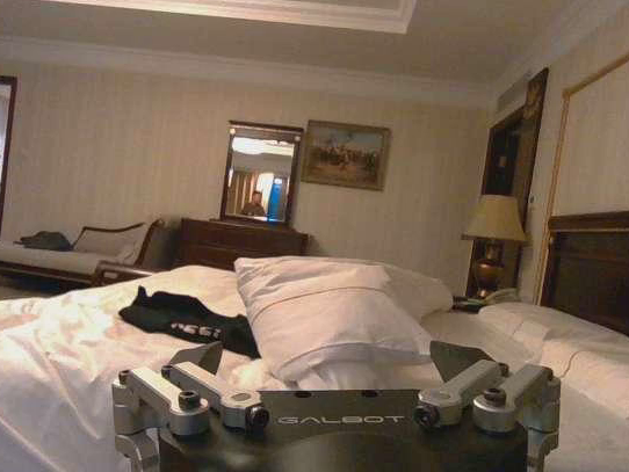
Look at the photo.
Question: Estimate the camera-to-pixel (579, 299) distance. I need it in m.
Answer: 2.26 m.

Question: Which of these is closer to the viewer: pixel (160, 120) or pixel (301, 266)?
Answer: Pixel (301, 266).

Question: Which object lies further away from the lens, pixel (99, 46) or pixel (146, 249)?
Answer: Pixel (99, 46).

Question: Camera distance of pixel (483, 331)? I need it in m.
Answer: 2.03 m.

